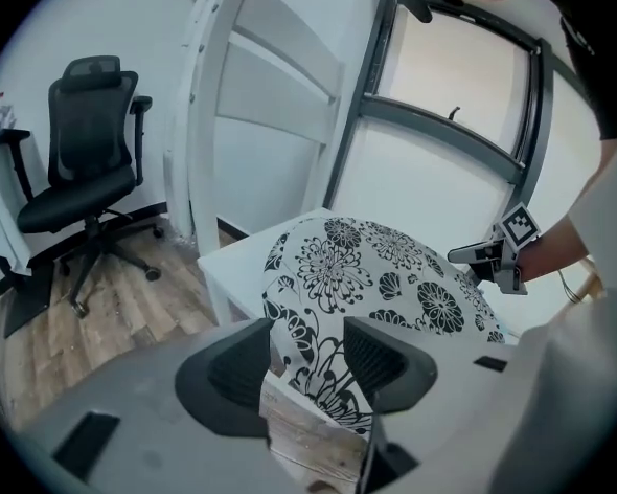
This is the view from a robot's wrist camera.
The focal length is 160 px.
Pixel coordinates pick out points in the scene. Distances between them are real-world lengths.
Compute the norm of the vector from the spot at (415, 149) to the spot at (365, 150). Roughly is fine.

Looks like 0.24 m.

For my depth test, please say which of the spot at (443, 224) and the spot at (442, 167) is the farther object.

The spot at (443, 224) is farther.

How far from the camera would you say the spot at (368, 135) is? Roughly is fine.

The spot at (368, 135) sits about 0.66 m away.

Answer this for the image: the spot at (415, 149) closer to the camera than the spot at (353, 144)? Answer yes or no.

yes

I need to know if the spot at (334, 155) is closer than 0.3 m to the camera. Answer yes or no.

no

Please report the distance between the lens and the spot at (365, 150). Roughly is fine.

The depth is 0.70 m.

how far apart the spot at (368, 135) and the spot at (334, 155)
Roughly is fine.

My estimate is 0.22 m.

